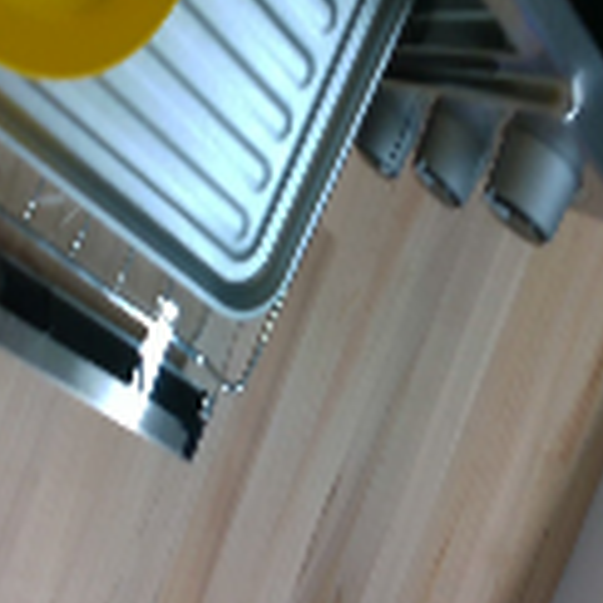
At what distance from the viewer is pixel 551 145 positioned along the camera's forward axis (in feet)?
0.82

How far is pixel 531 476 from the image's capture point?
547 millimetres

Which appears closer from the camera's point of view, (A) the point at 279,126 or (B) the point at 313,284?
(A) the point at 279,126

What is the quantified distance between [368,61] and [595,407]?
0.39m

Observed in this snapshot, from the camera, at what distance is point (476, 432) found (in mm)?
515

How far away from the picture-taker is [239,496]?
437mm

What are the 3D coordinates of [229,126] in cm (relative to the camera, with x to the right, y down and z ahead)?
(-3.5, -6.4, 29.9)

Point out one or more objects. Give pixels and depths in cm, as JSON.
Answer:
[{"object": "ridged baking sheet", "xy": [239, 126], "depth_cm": 30.1}, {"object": "dropped door", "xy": [91, 348], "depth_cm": 35.7}, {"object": "yellow dish", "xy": [66, 22], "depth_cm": 25.5}]

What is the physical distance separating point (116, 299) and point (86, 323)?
1.28 inches

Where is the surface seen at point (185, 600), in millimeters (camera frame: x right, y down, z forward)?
(-83, 160, 437)

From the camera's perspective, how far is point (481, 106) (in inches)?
11.56

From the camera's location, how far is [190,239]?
1.008ft

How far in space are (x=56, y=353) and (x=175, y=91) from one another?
0.452ft

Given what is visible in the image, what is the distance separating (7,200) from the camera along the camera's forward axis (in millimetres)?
332

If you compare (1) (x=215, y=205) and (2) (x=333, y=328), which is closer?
(1) (x=215, y=205)

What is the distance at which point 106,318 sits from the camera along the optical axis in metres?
0.36

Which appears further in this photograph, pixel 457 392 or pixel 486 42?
pixel 457 392

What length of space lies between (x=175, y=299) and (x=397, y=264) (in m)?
0.17
